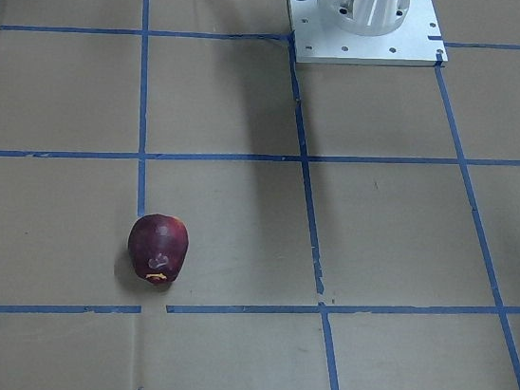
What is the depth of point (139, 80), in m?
1.035
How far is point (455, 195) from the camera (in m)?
0.960
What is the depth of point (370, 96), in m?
1.046
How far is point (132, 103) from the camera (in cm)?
101.8
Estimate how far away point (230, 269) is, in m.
0.888
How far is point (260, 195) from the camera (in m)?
0.946
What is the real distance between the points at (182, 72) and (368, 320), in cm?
47.9
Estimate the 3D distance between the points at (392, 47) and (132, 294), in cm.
60.1
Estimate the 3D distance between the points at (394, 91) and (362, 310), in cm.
38.3
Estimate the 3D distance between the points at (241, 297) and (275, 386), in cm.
12.2
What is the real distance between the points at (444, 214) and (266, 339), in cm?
32.7
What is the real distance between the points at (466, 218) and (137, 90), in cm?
52.4
